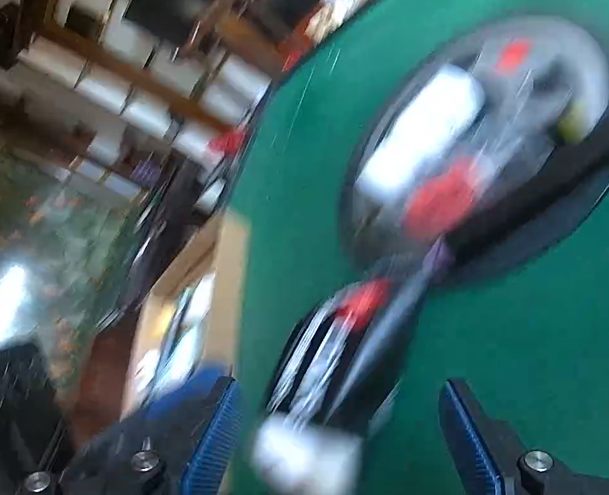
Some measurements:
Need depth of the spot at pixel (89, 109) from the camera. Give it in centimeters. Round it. 303
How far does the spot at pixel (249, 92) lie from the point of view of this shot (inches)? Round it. 108
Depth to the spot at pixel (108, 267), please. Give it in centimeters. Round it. 305
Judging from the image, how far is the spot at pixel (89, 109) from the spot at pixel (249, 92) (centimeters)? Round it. 157
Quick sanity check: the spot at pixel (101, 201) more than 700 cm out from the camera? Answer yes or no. no
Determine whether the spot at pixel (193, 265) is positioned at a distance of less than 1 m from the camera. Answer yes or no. yes
